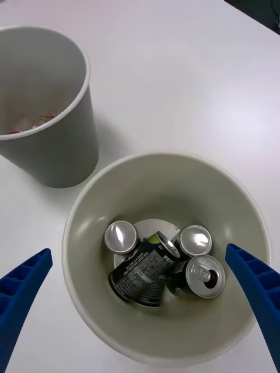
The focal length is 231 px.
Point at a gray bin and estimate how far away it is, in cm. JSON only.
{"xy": [64, 145], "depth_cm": 33.8}
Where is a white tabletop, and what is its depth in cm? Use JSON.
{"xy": [192, 75], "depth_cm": 60.1}
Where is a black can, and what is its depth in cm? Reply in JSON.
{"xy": [140, 271], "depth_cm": 32.1}
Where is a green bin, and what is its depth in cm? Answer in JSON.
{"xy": [94, 198], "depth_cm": 26.8}
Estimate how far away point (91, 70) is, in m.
0.61
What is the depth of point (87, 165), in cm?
46.4
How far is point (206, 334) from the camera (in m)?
0.23
